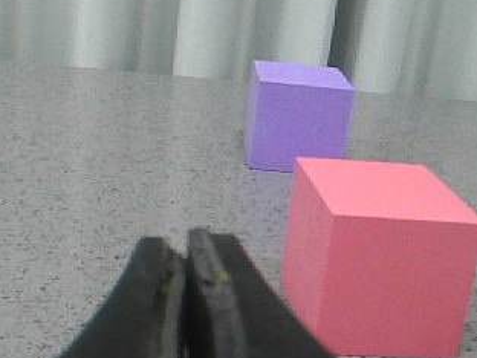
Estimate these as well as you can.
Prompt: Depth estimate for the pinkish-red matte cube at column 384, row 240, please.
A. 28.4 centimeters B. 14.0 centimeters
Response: A. 28.4 centimeters

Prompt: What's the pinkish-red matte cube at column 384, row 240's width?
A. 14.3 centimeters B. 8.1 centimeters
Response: B. 8.1 centimeters

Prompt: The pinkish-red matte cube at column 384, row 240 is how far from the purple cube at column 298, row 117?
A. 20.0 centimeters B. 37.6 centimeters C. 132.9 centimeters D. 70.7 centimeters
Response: A. 20.0 centimeters

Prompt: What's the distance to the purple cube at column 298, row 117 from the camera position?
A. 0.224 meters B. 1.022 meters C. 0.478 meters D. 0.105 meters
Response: C. 0.478 meters

